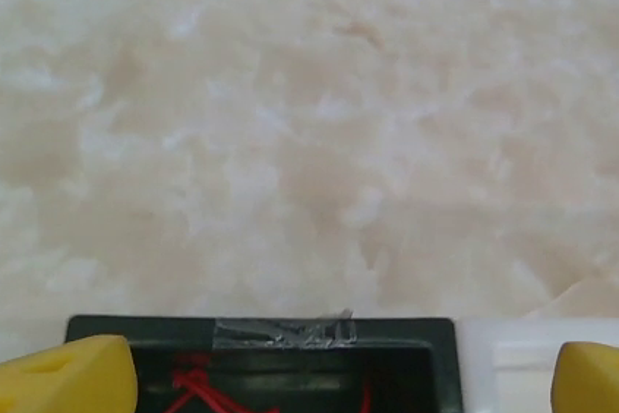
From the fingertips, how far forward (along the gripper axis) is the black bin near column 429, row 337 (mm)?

72mm.

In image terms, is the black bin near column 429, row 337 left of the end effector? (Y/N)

N.

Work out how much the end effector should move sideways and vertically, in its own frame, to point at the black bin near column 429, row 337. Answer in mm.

27mm right, 61mm down.

